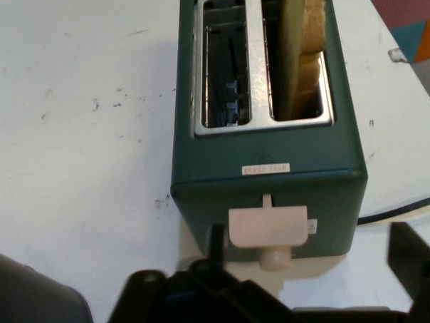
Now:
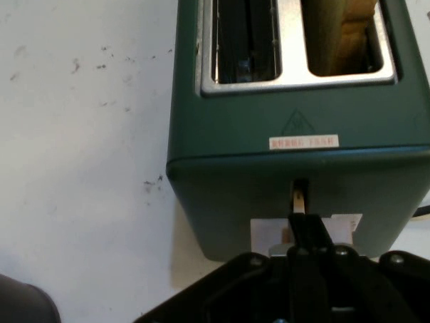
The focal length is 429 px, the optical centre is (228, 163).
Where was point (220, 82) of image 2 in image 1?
[208, 125]
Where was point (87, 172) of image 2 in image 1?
[108, 194]
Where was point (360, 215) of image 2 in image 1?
[316, 220]
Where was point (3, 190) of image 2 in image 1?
[39, 210]
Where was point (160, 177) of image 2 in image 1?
[167, 196]
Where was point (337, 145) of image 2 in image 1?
[288, 170]
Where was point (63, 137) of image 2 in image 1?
[87, 165]
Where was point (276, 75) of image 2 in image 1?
[249, 119]
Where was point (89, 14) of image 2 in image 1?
[105, 60]
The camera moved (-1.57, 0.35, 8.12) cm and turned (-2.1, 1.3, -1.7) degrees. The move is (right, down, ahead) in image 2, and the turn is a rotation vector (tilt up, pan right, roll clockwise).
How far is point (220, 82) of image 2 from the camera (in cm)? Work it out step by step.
In image 1: (208, 125)
Lens distortion: small
Without the rotation = (208, 125) rotated by (2.1, -1.3, 1.7) degrees = (200, 108)
Shift in y = 108 - 82 = 26 px
Pixels from centre = 108 - 163 = -55 px
Depth = (focal length * move down - pixels from centre * move ahead) / shift = (429 * 0.35 - (-55) * 8.12) / 26 = (150.15 - (-446.6)) / 26 = 596.75 / 26 = 23.0 cm
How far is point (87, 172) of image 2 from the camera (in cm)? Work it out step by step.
In image 1: (108, 194)
Lens distortion: small
Without the rotation = (108, 194) rotated by (2.1, -1.3, 1.7) degrees = (97, 175)
Shift in x = 97 - 87 = 10 px
Pixels from centre = 97 - 228 = -131 px
Depth = (focal length * move right - pixels from centre * move ahead) / shift = (429 * (-1.57) - (-131) * 8.12) / 10 = (-673.53 - (-1063.72)) / 10 = 390.19 / 10 = 39.0 cm
